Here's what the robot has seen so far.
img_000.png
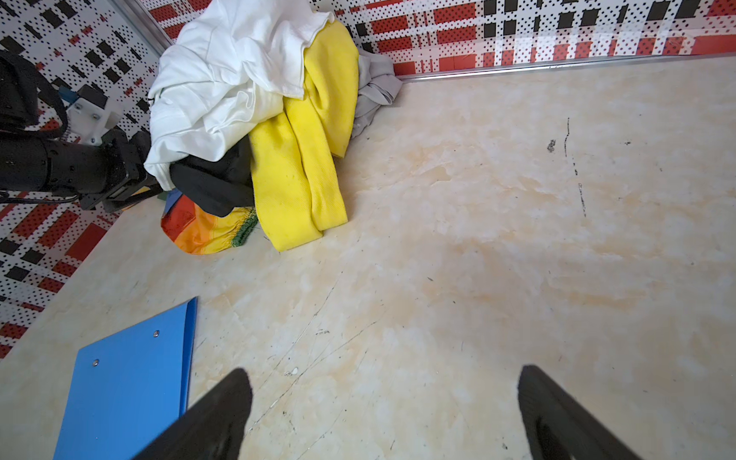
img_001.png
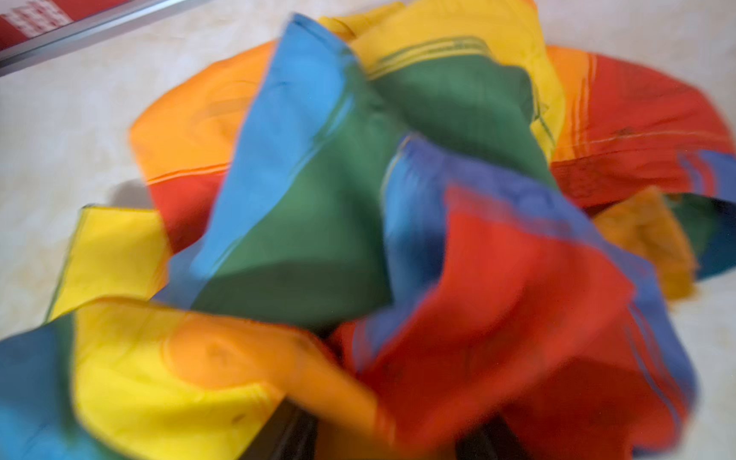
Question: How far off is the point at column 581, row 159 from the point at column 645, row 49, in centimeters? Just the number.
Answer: 9.8

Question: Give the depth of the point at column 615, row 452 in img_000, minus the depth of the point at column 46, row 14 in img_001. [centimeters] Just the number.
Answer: -22.1

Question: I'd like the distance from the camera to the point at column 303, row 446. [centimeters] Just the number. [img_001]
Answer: 6.6

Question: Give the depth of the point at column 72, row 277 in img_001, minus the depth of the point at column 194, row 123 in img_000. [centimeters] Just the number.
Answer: -19.1

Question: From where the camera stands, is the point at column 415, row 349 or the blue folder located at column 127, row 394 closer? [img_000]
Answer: point at column 415, row 349

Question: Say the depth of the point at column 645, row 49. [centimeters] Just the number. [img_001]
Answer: 14.7

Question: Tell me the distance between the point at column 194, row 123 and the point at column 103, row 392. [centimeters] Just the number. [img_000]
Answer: 32.1

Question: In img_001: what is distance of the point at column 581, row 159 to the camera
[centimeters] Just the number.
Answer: 11.4

